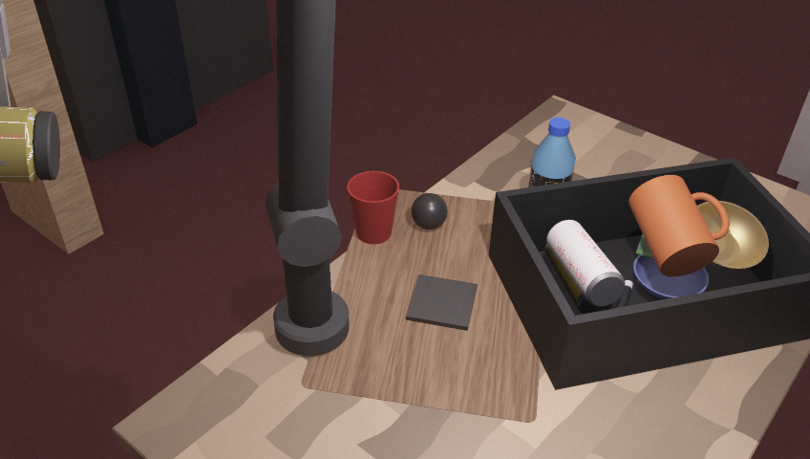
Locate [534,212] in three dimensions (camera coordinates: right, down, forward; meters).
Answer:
(0.187, -0.024, 1.143)

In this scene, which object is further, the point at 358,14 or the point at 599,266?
the point at 358,14

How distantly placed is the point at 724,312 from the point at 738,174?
0.905ft

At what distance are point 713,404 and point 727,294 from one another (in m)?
0.141

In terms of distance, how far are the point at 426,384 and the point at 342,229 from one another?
122.9 centimetres

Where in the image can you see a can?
(586, 263)

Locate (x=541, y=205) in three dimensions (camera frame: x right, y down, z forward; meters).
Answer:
(0.195, -0.035, 1.137)

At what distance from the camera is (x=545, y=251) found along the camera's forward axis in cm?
115.7

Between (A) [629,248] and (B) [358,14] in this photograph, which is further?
(B) [358,14]

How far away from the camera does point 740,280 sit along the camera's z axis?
3.794 ft

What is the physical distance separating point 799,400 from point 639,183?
3.084 feet

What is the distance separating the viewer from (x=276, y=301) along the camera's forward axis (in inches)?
78.21

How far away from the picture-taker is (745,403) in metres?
0.992

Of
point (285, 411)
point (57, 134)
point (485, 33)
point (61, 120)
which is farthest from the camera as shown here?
point (485, 33)

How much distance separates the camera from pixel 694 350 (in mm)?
1024

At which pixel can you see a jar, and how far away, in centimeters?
[29,145], 75.2 centimeters

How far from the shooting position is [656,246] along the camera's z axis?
1027 millimetres

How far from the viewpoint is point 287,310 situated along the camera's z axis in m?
1.052

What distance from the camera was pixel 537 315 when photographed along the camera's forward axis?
1.025 meters
